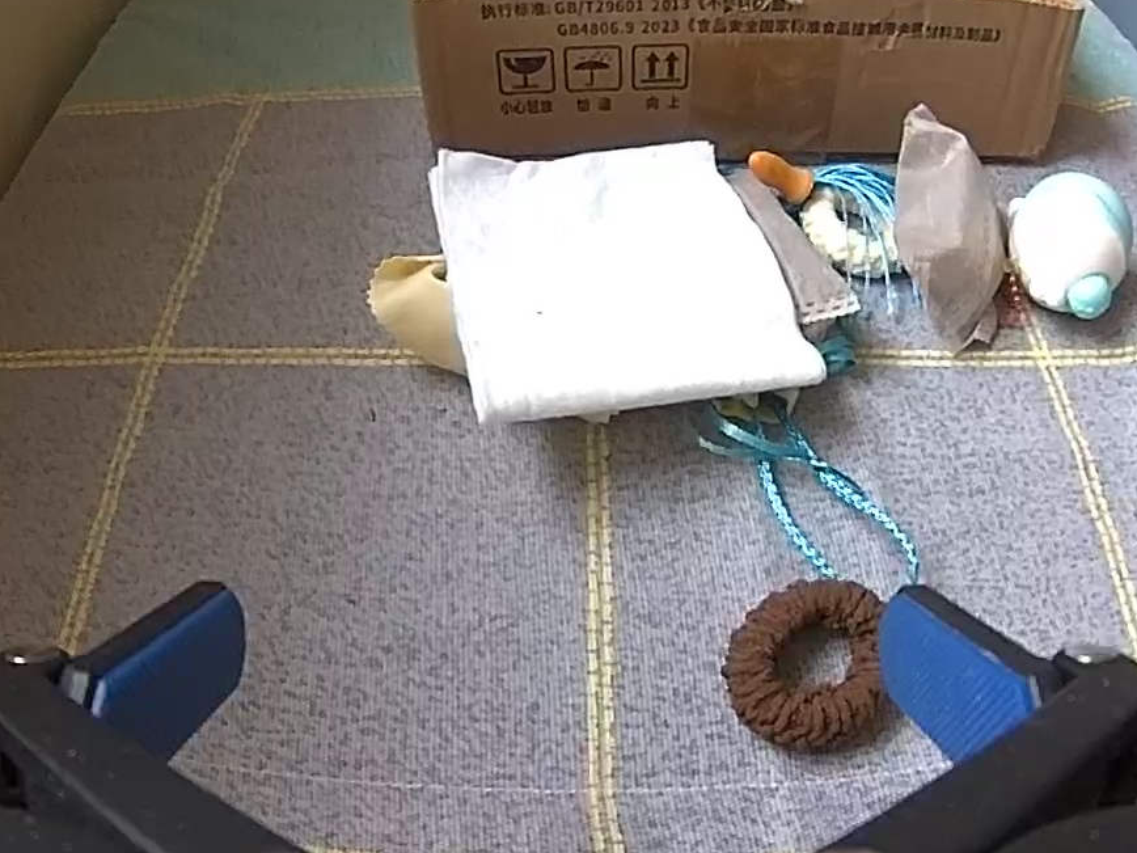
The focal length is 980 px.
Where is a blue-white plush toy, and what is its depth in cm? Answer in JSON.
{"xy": [1073, 235], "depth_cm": 29.5}
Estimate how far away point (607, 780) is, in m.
0.218
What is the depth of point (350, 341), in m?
0.316
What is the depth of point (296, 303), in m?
0.327
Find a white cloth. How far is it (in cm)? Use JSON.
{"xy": [615, 277], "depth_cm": 28.5}
